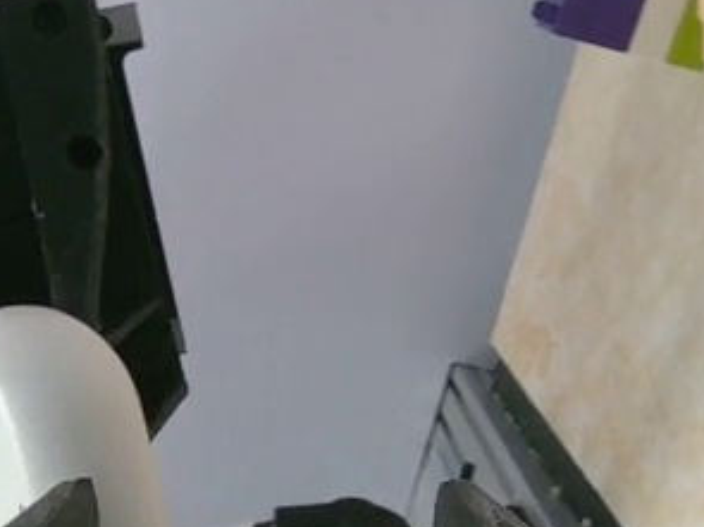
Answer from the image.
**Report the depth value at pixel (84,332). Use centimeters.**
16.2 cm

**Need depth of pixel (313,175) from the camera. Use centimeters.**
76.5 cm

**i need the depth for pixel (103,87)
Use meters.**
0.228 m

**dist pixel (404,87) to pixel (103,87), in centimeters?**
54.1 cm

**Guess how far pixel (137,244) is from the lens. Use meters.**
0.246 m

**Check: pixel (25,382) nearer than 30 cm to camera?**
yes

